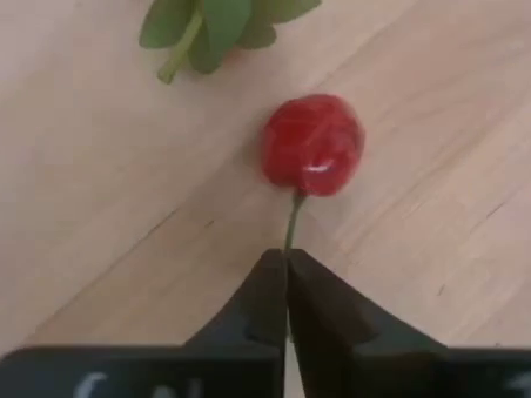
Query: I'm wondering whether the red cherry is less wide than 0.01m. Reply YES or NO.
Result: NO
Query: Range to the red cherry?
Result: 0.090m
